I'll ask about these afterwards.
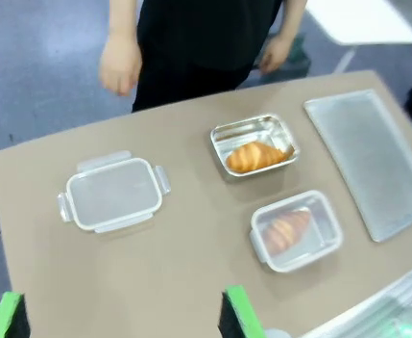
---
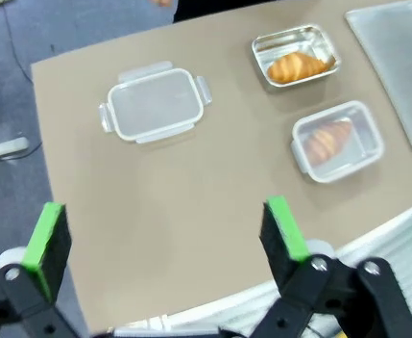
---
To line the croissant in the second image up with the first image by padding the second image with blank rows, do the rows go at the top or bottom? top
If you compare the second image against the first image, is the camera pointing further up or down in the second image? down
